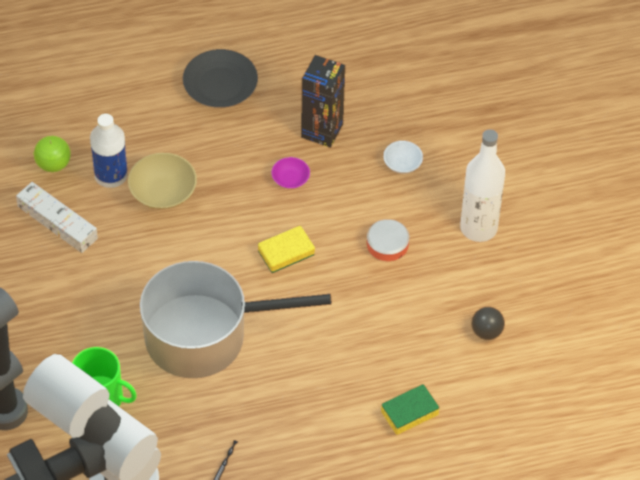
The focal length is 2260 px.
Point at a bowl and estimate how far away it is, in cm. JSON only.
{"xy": [290, 172], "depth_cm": 465.5}
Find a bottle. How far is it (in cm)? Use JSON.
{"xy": [108, 153], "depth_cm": 453.7}
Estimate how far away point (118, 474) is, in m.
3.831
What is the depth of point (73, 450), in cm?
383.4
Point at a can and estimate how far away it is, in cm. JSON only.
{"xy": [387, 240], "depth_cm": 452.2}
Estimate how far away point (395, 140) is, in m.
4.711
